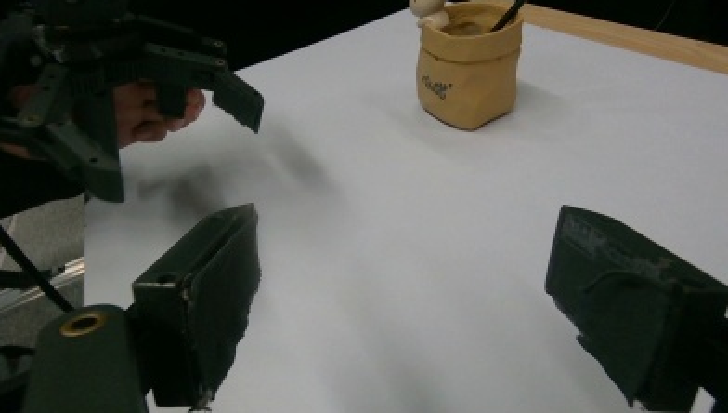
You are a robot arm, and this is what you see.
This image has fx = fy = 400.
Operator: Is point (x=134, y=259) or point (x=58, y=270) the nearer one?
Robot: point (x=134, y=259)
Operator: Given point (x=294, y=330) and the cup at (x=470, y=62), return the one closer to the camera.
Robot: point (x=294, y=330)
Operator: point (x=574, y=263) or point (x=678, y=350) nearer to camera
Robot: point (x=678, y=350)
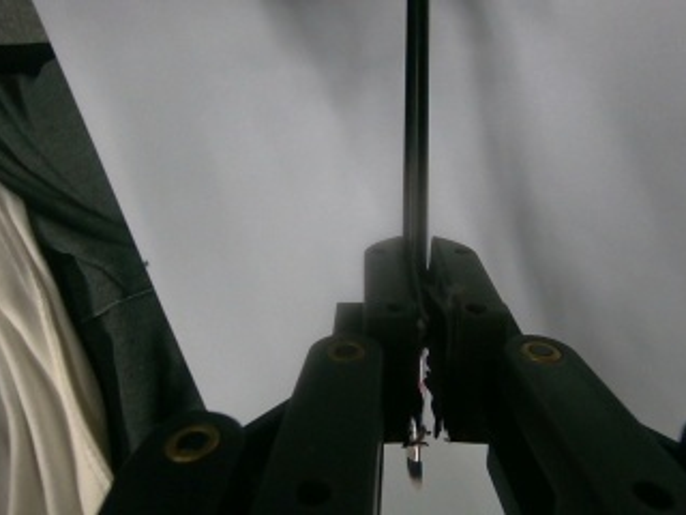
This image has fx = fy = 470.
Operator: Is point (x=511, y=479) or point (x=138, y=129) the nearer one?
Robot: point (x=511, y=479)
Operator: Given point (x=657, y=67) and point (x=211, y=318), return the one closer to the camera.
Robot: point (x=657, y=67)
Operator: point (x=487, y=222) or point (x=221, y=256) nearer to camera
Robot: point (x=487, y=222)
